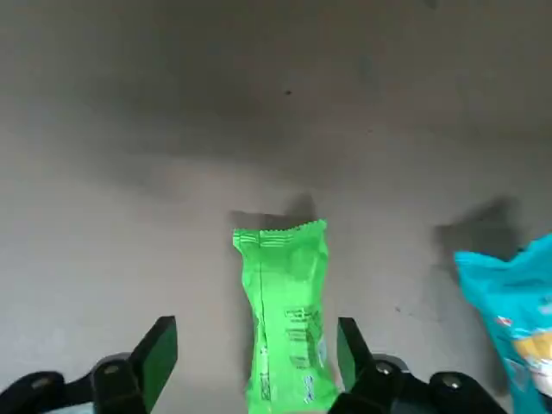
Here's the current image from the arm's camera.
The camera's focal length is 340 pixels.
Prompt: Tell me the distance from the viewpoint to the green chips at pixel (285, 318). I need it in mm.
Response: 181 mm.

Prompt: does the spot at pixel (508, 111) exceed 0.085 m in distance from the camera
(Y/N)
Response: Y.

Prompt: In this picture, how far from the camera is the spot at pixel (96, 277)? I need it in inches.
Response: 8.7 in.

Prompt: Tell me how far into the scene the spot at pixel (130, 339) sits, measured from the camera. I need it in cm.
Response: 22.4 cm.

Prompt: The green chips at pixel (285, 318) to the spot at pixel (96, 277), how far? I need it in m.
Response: 0.133 m.

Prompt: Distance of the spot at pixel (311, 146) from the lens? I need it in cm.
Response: 21.1 cm.

